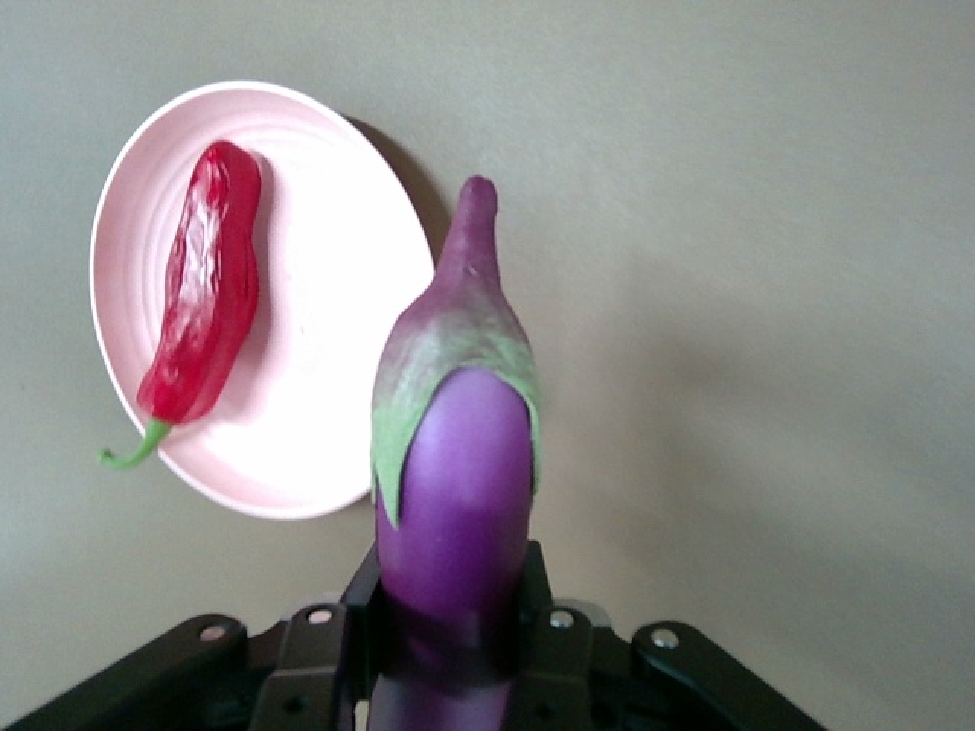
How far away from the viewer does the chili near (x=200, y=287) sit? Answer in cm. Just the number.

26.2

